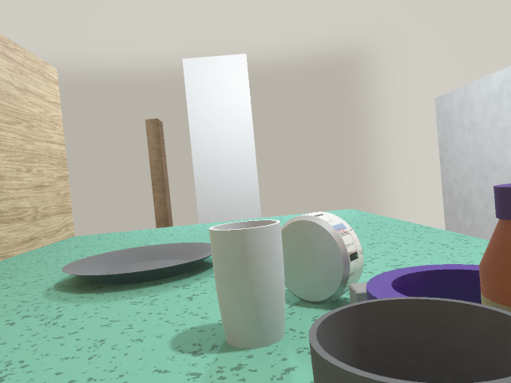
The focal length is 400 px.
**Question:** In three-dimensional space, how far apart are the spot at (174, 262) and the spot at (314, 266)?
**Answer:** 33.2 centimetres

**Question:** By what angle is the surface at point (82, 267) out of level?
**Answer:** 26 degrees

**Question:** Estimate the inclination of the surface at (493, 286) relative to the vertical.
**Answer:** 0 degrees

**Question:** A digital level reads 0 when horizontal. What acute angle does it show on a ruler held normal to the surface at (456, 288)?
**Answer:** 0 degrees

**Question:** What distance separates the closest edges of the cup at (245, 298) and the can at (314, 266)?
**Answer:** 5.3 centimetres

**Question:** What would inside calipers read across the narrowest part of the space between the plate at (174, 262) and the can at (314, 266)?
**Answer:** 15.8 centimetres

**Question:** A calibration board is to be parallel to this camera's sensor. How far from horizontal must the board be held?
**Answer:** 88 degrees

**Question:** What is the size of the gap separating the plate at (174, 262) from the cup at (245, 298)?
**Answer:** 19.3 centimetres

